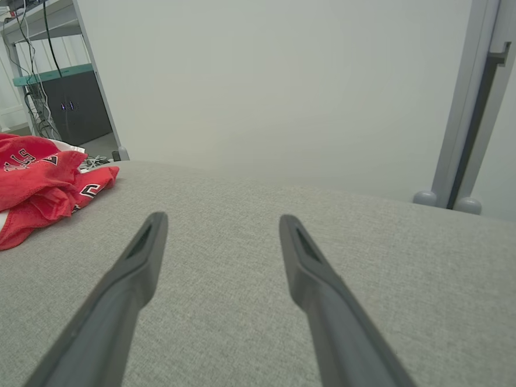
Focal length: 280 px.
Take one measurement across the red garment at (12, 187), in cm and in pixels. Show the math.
Actual span ≈ 13.5 cm
Endpoints: (1, 133), (23, 240)
Span in the image = √((23 - 1)² + (240 - 133)²) = 109 px
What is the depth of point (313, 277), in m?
0.08
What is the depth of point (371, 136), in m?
0.55
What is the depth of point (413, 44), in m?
0.45
